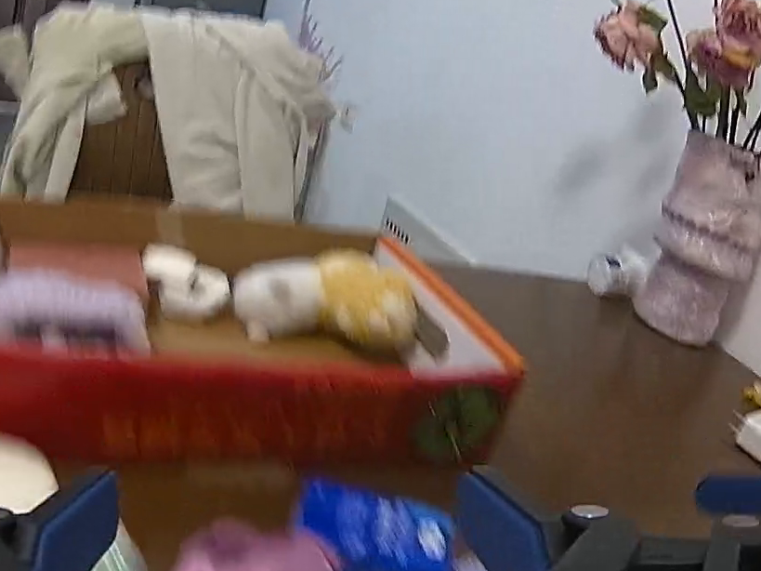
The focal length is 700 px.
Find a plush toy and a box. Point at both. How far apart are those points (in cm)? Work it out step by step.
Plush toy: at (338, 293), depth ≈ 50.7 cm
Box: at (214, 393), depth ≈ 33.6 cm
Offset across the image ≈ 8.9 cm
Depth offset = 50.7 - 33.6 = 17.1 cm
Distance = √(offset across the image² + depth offset²) = √(8.9² + 17.1²) = 19.3 cm
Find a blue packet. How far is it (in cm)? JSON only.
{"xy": [395, 545], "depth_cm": 30.1}
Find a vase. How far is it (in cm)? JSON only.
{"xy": [715, 213], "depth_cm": 66.3}
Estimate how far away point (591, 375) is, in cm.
59.0
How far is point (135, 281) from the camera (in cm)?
48.3
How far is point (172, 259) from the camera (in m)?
0.508
